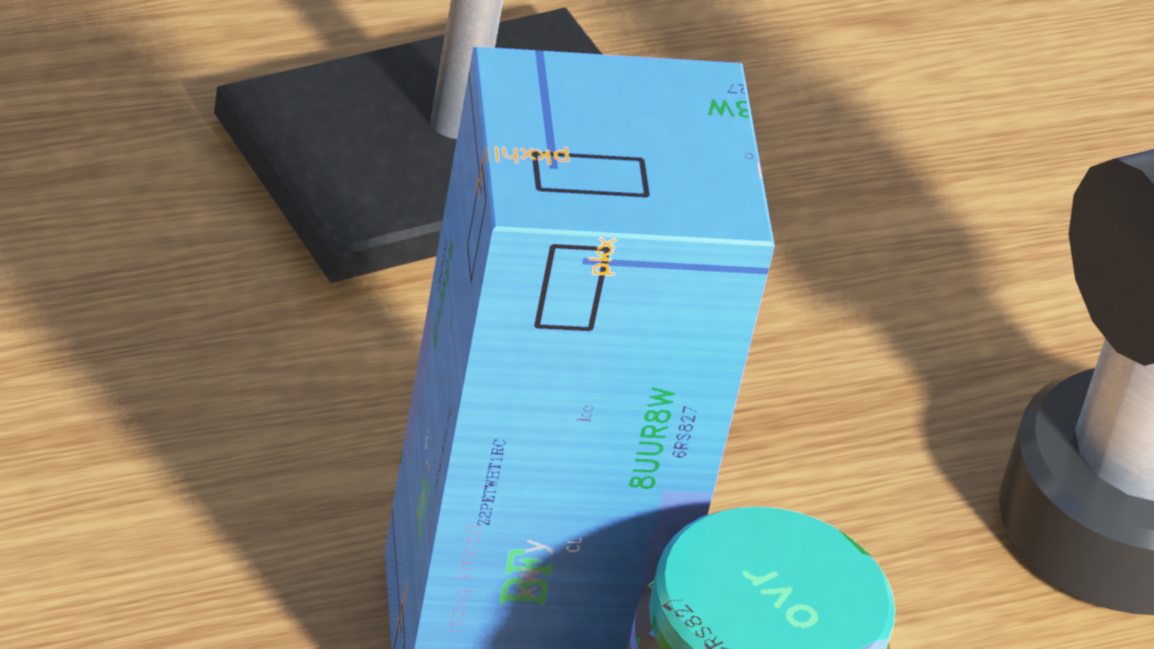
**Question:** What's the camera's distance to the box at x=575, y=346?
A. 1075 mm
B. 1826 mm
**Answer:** A

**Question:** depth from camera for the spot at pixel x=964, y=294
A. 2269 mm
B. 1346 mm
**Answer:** B

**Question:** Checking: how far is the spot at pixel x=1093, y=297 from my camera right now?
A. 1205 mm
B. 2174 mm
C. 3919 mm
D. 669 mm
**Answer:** A

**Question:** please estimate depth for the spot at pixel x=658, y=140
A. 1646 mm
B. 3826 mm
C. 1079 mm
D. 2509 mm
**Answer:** C

